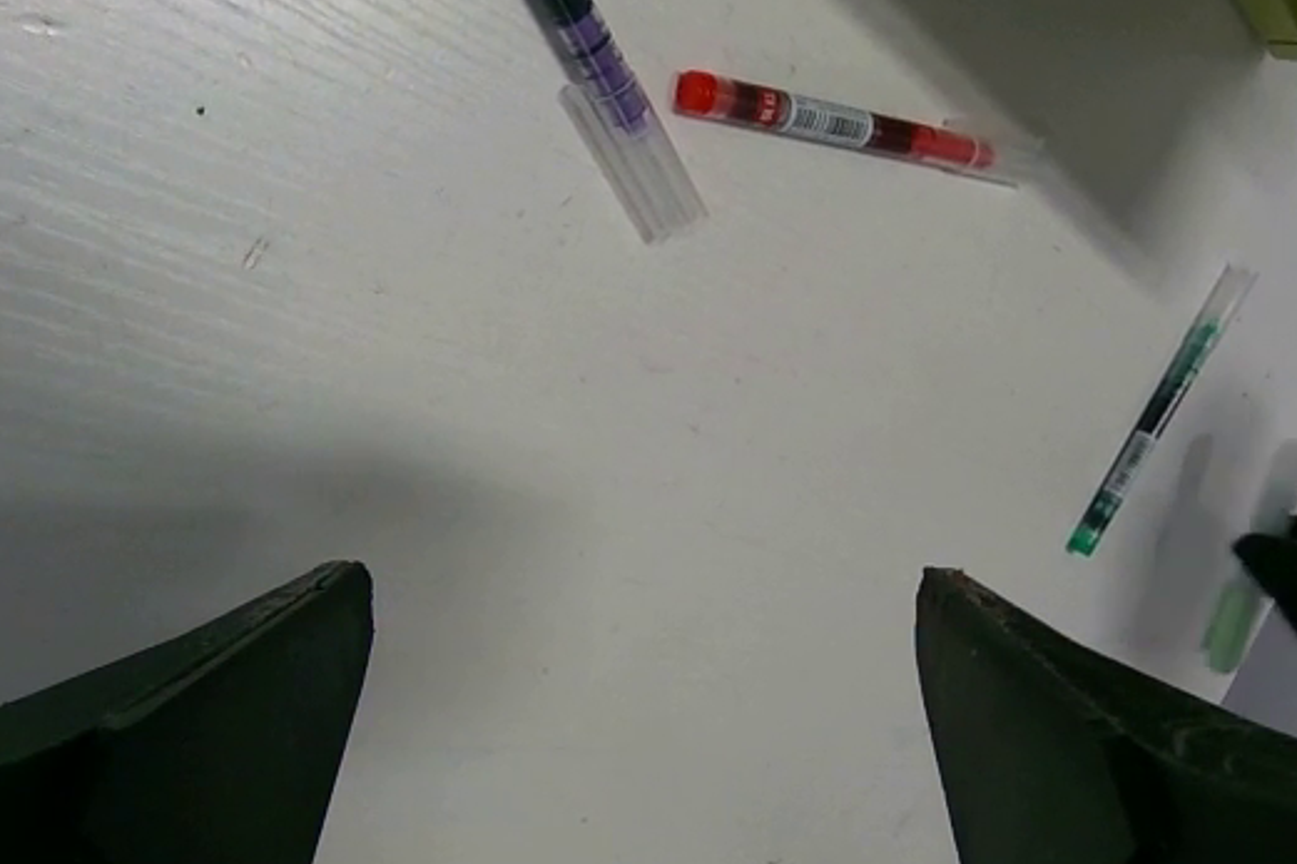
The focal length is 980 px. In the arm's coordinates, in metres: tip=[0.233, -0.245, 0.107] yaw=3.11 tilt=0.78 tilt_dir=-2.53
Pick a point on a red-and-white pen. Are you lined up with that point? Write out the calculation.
Red-and-white pen: pixel (840, 120)
Going straight down, the gripper lands at: (387, 406)
Gap right in the image ≈ 0.122 m
Gap up in the image ≈ 0.054 m
Image right, in the arm's axes = (cos(yaw), sin(yaw)) = (cos(3.11), sin(3.11)) = (-1.000, 0.032)
Image up, in the arm's axes = (-sin(yaw), cos(yaw)) = (-0.032, -1.000)
Move = gap right · image right + gap up · image up = 0.122 · (-1.000, 0.032) + 0.054 · (-0.032, -1.000) = (-0.124, -0.050) m
New position = tip + move = (0.233, -0.245) + (-0.124, -0.050) = (0.109, -0.295) m
Length of the move = √((-0.124)² + (-0.050)²) = 0.134 m
Lined up (within 0.02 m)? 0.134 ≥ 0.02, so no
